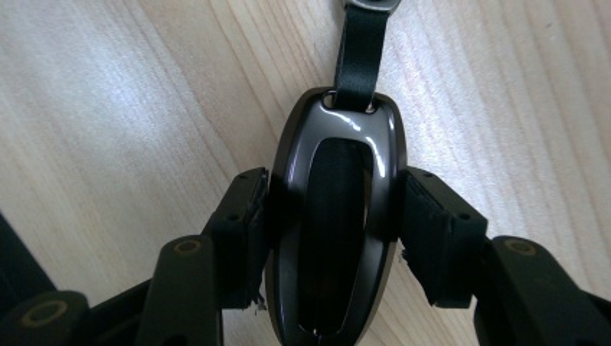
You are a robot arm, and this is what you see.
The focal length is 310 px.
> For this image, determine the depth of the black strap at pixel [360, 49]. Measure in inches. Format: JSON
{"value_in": 3}
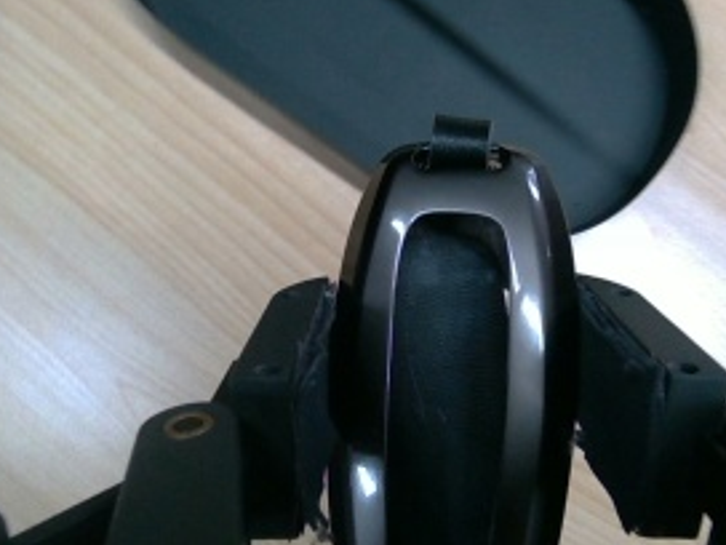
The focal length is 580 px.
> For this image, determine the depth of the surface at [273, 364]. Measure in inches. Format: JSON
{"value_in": 3}
